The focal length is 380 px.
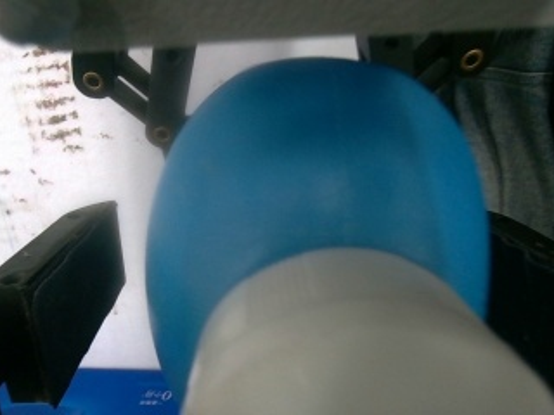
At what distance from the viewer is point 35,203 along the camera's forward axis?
0.877 ft

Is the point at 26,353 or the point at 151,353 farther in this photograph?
the point at 151,353

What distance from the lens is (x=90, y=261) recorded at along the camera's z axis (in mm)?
82

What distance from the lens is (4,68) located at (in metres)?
0.237

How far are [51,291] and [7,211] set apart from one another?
0.261m

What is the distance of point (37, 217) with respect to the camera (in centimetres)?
27.1

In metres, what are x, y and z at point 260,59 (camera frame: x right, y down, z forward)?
(-0.011, -0.095, 0.241)

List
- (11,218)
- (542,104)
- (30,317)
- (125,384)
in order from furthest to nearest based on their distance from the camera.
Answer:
1. (542,104)
2. (125,384)
3. (11,218)
4. (30,317)

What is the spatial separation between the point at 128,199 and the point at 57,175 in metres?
0.055

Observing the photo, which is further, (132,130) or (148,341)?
(148,341)

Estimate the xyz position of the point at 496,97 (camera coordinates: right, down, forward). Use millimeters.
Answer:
(201, -102, 365)

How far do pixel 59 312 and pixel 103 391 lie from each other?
27.7cm

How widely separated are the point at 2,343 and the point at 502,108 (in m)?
0.410

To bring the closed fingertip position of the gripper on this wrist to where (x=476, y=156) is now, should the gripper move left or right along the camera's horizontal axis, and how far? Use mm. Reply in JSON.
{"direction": "right", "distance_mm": 197}

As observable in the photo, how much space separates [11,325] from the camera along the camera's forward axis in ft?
0.202

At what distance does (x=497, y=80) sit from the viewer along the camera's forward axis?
0.358 metres

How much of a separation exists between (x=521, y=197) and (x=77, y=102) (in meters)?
0.396

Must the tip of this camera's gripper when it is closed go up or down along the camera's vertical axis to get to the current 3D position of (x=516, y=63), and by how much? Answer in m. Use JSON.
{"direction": "up", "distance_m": 0.131}

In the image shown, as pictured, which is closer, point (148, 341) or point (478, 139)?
point (148, 341)

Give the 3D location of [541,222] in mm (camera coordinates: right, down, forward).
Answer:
(249, 14, 378)

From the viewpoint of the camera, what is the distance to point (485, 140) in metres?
0.384

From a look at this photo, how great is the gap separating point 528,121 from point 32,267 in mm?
398

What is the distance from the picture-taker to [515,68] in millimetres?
341

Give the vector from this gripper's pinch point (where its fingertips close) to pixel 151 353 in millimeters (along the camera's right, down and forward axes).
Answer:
(-106, 118, 198)

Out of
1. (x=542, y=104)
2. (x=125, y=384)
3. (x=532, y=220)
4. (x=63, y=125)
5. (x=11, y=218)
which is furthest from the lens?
(x=532, y=220)

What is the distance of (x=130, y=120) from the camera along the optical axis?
0.250 m

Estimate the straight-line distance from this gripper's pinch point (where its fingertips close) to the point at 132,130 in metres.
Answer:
0.181
